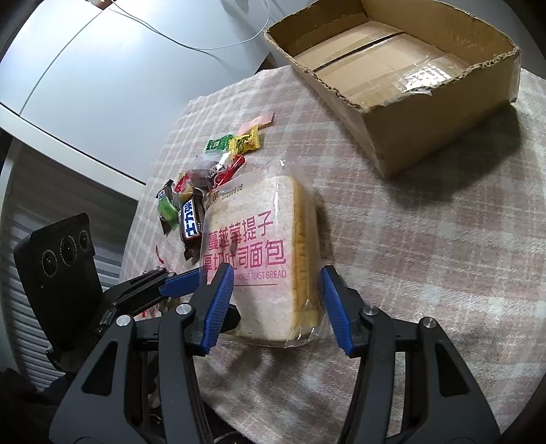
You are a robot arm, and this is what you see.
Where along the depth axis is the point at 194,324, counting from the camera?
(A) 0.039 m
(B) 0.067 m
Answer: (B) 0.067 m
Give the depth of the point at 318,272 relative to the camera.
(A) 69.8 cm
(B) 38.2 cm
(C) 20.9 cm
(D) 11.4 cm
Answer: (D) 11.4 cm
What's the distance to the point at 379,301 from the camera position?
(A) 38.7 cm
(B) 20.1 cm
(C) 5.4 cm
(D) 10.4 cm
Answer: (D) 10.4 cm
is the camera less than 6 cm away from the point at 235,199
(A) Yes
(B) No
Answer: (B) No
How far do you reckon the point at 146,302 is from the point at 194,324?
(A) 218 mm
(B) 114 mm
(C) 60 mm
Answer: (B) 114 mm
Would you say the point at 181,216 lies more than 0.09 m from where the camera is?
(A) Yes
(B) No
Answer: (A) Yes
